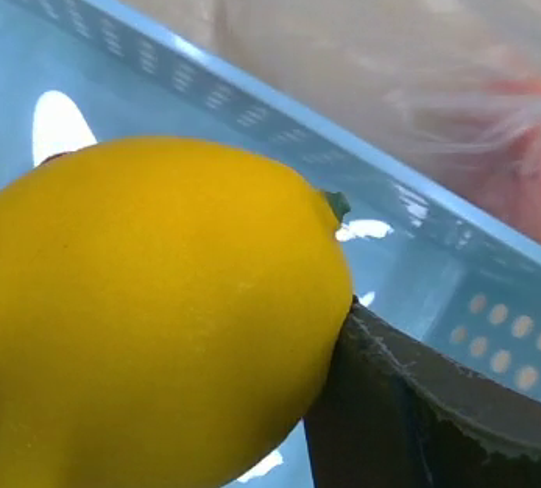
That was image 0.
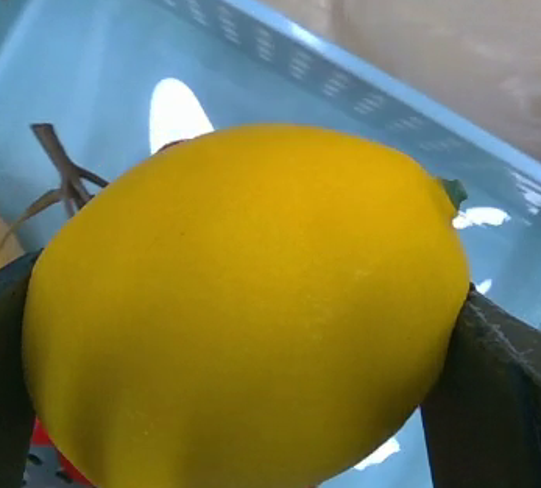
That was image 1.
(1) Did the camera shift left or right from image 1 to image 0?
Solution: right
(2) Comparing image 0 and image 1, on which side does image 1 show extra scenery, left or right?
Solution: left
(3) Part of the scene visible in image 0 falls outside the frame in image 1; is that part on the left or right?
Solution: right
